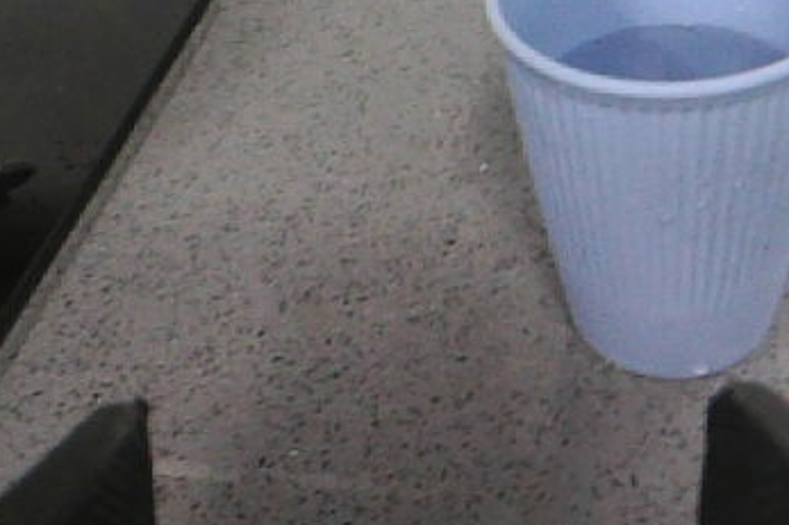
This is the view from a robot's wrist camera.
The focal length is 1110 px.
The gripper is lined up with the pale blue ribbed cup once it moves 0.050 m to the right and 0.002 m up.
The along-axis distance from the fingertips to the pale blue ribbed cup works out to 0.111 m.
